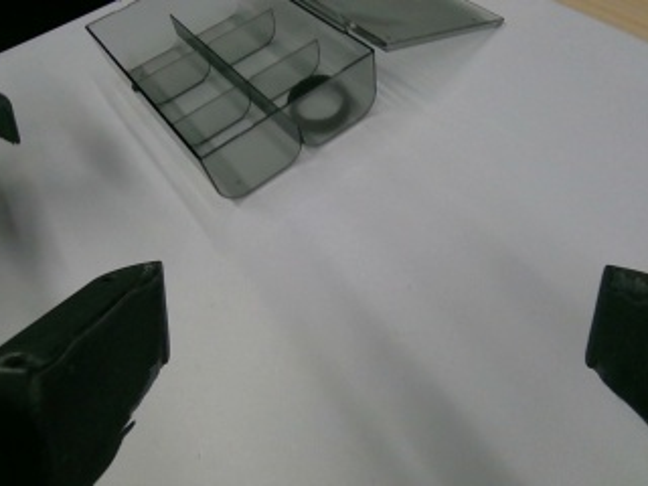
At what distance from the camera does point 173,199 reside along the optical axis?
28.6 cm

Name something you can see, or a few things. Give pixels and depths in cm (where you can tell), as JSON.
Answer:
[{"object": "ring", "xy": [325, 108]}, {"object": "box", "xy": [237, 82], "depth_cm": 31.3}]

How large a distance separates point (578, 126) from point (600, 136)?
14mm

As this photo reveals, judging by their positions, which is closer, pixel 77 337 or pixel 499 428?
pixel 77 337

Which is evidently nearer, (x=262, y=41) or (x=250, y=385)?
(x=250, y=385)

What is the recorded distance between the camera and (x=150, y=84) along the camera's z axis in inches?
12.55

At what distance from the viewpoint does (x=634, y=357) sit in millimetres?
77

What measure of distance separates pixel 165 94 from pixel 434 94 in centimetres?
19.7

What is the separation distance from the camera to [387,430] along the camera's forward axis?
0.629 feet

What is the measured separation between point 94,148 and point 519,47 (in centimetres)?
31.7

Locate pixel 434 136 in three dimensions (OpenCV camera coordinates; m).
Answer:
(0.070, -0.068, 0.278)

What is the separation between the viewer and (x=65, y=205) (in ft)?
0.98

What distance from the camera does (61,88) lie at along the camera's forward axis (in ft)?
1.23

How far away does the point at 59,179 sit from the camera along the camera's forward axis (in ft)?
1.03

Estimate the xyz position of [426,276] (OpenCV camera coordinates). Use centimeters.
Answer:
(5.3, 1.7, 22.8)

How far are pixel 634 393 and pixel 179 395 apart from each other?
19.4cm

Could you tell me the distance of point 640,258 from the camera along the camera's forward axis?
0.21 m

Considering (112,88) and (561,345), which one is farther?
(112,88)
